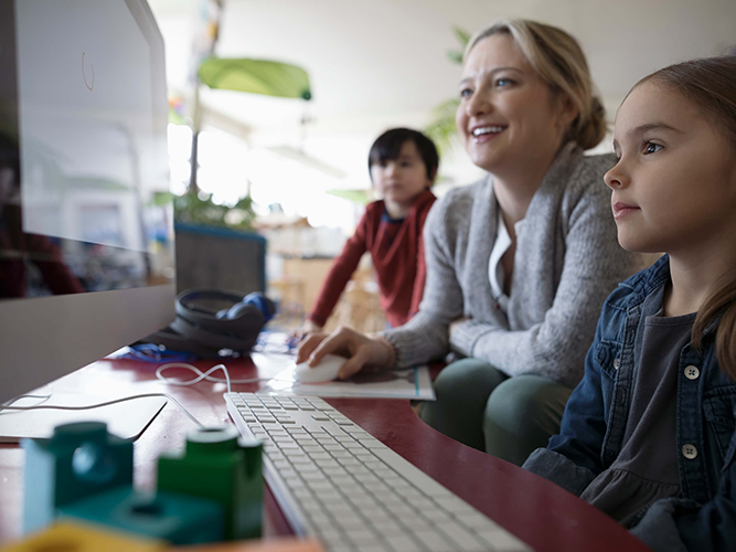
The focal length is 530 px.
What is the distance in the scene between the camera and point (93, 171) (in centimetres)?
53

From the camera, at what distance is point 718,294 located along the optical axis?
531mm

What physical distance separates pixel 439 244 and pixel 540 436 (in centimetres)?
54

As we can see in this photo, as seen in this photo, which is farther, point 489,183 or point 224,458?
point 489,183

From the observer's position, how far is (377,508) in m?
0.33

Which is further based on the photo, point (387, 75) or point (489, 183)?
point (387, 75)

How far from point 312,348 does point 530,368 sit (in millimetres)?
365

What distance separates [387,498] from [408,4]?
180 inches

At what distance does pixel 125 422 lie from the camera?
568mm

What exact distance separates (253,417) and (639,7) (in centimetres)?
486

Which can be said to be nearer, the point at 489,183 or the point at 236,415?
the point at 236,415

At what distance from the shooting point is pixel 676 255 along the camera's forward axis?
0.60 metres

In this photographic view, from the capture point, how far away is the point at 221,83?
82.3 inches

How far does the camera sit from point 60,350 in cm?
44

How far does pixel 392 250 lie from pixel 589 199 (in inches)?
42.0

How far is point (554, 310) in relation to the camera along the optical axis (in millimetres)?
887

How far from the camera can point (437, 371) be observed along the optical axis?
100cm

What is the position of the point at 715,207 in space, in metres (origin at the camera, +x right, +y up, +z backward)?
(0.38, 0.07, -0.56)

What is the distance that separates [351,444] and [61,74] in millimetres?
417

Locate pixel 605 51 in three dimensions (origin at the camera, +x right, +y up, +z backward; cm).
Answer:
(232, 220, -507)

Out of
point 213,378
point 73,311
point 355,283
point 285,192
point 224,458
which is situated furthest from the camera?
point 285,192

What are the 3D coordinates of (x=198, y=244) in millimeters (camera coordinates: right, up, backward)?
(-522, 97, -1638)

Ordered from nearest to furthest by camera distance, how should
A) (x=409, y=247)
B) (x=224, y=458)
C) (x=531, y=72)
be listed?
(x=224, y=458), (x=531, y=72), (x=409, y=247)
